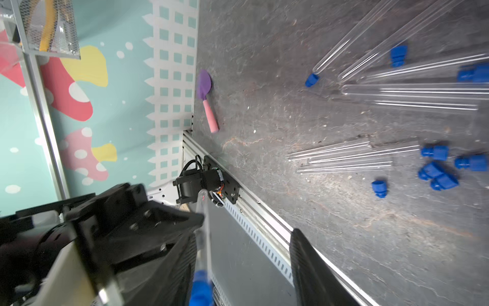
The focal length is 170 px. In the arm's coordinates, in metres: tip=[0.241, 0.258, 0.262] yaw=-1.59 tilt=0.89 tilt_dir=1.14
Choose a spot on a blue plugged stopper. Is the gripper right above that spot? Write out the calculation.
Blue plugged stopper: at (379, 186)
Spot straight below the gripper: (368, 167)
Gap right in the image: about 0.018 m
Gap up in the image: about -0.021 m
Image right, in the arm's axes = (cos(yaw), sin(yaw)) = (cos(-1.59), sin(-1.59)) = (-0.019, -1.000)
Image up, in the arm's axes = (-sin(yaw), cos(yaw)) = (1.000, -0.019)
Move = gap right * image right + gap up * image up = 0.018 * (-0.019, -1.000) + (-0.021) * (1.000, -0.019) = (-0.021, -0.018) m
Target = tip + move = (0.241, 0.258) + (-0.021, -0.018) = (0.220, 0.240) m
Length of the move = sqrt((-0.021)^2 + (-0.018)^2) = 0.028 m
Lined up (within 0.02 m)? 0.028 >= 0.02, so no
